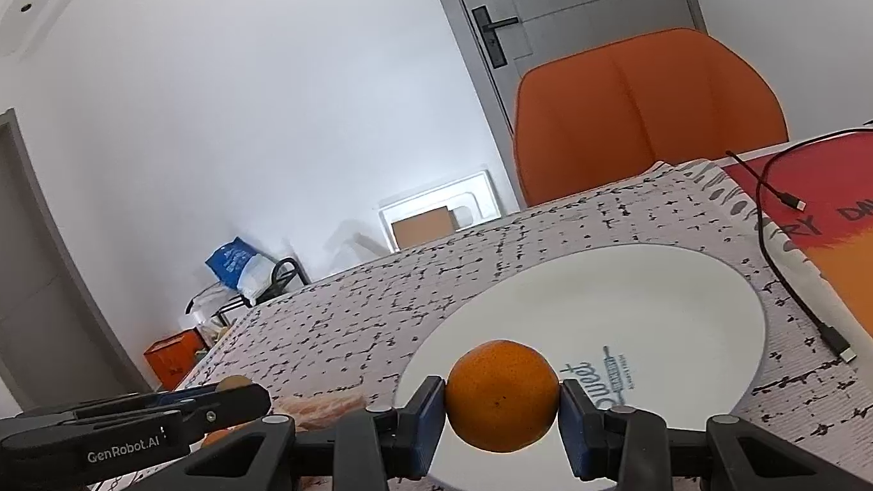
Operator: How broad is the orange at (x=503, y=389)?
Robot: Roughly 30 mm
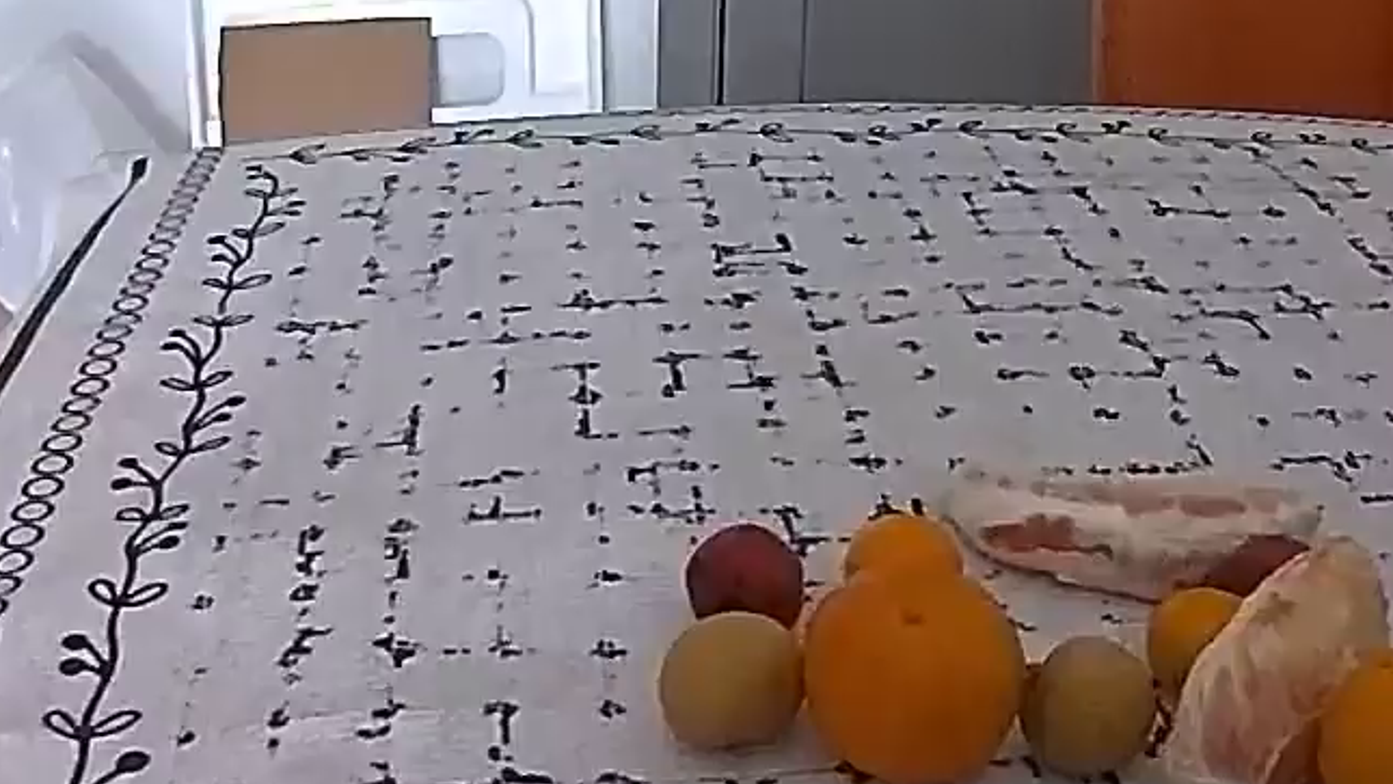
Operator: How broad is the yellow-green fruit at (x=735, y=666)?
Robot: Roughly 26 mm
